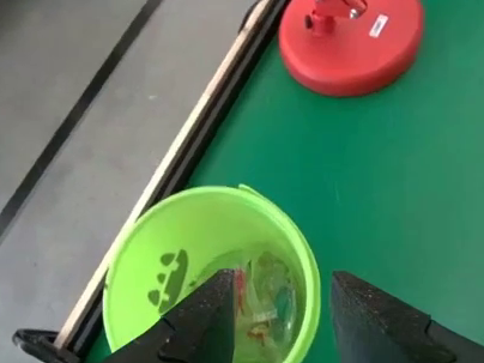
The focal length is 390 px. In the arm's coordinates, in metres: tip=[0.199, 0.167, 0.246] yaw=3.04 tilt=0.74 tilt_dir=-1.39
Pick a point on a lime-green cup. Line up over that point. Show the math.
Lime-green cup: pixel (140, 270)
Spot straight below the gripper: (335, 338)
Gap right in the image ≈ -0.142 m
Gap up in the image ≈ 0.049 m
Image right, in the arm's axes = (cos(yaw), sin(yaw)) = (cos(3.04), sin(3.04)) = (-0.995, 0.101)
Image up, in the arm's axes = (-sin(yaw), cos(yaw)) = (-0.101, -0.995)
Move = gap right × image right + gap up × image up = -0.142 × (-0.995, 0.101) + 0.049 × (-0.101, -0.995) = (0.136, -0.063) m
New position = tip + move = (0.199, 0.167) + (0.136, -0.063) = (0.335, 0.104) m
Distance to move = √(0.136² + (-0.063)²) = 0.150 m
Lined up before moving (within 0.02 m)? 0.150 ≥ 0.02, so no
